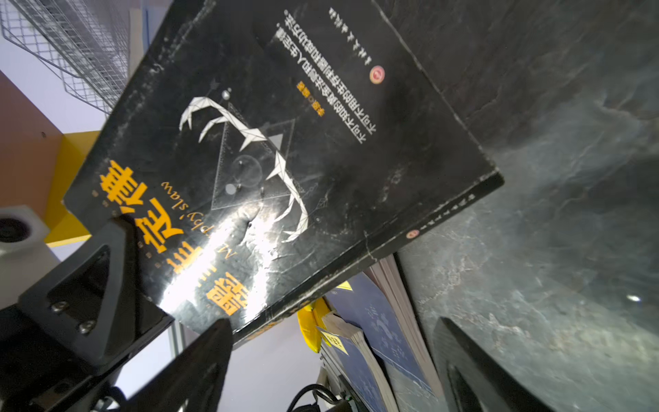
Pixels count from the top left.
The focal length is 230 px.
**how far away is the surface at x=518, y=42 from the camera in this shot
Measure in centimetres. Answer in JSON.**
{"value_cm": 9.7}

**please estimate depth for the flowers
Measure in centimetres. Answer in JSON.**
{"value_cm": null}

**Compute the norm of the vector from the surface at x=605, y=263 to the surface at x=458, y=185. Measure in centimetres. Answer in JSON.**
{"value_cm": 5.8}

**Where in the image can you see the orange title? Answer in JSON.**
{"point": [159, 232]}

